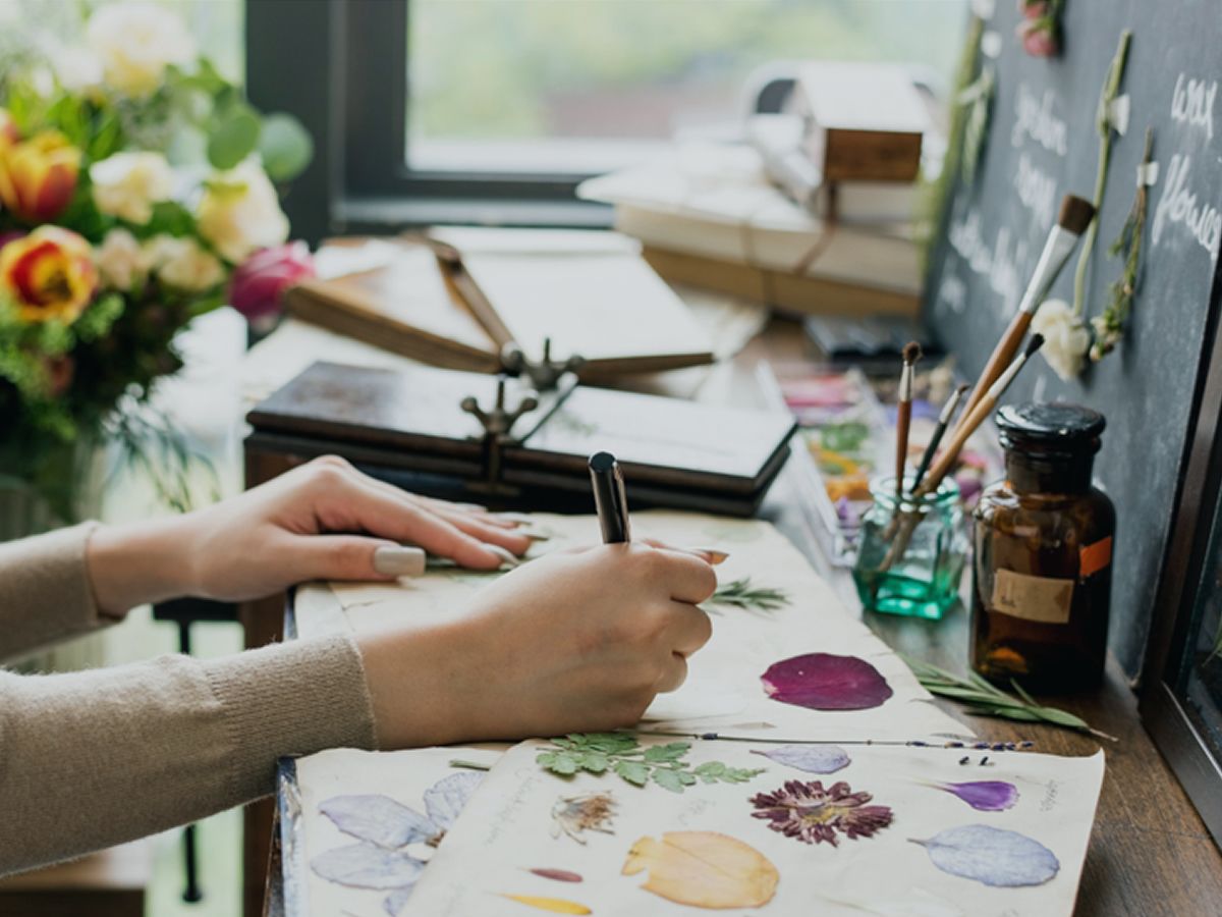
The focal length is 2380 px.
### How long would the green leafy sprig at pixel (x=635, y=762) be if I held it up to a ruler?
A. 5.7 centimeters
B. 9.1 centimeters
B

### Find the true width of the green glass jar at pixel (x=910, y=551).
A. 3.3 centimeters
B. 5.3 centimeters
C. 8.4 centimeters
B

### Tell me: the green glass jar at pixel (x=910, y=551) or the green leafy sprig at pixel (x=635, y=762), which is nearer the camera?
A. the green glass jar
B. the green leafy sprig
B

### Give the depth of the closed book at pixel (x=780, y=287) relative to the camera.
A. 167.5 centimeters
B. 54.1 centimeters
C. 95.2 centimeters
A

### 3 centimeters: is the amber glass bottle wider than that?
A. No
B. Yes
B

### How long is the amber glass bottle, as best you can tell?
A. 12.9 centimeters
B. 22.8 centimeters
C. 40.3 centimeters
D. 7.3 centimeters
A

